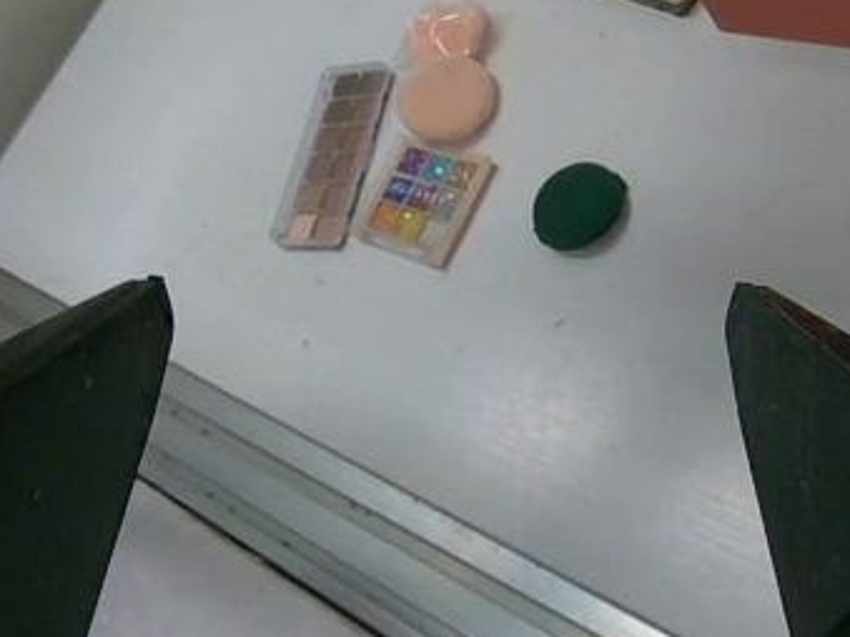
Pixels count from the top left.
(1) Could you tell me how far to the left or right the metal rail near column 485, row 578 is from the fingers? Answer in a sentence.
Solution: The sideways correction needed to align the end effector with the metal rail near column 485, row 578 is 0.7cm right.
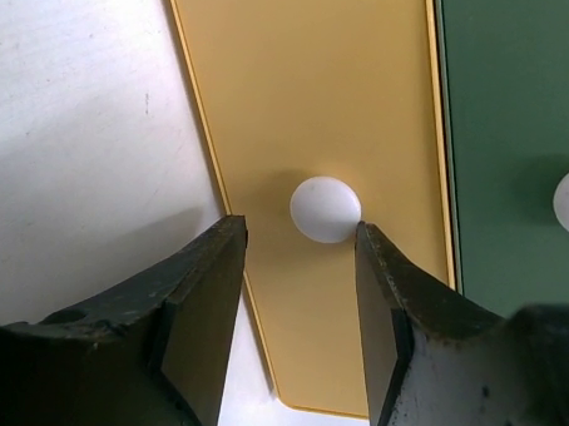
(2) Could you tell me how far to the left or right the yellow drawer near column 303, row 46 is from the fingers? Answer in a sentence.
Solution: The sideways correction needed to align the end effector with the yellow drawer near column 303, row 46 is 0.3cm right.
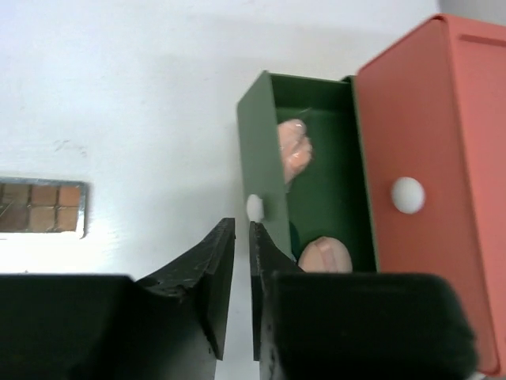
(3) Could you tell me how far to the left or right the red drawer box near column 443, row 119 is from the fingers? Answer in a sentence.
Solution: The sideways correction needed to align the end effector with the red drawer box near column 443, row 119 is 11.0cm right.
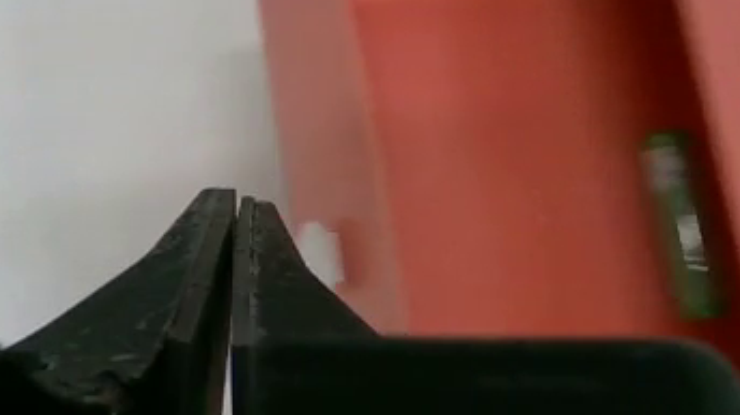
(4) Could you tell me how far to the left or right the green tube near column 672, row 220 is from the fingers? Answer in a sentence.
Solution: The sideways correction needed to align the end effector with the green tube near column 672, row 220 is 14.8cm right.
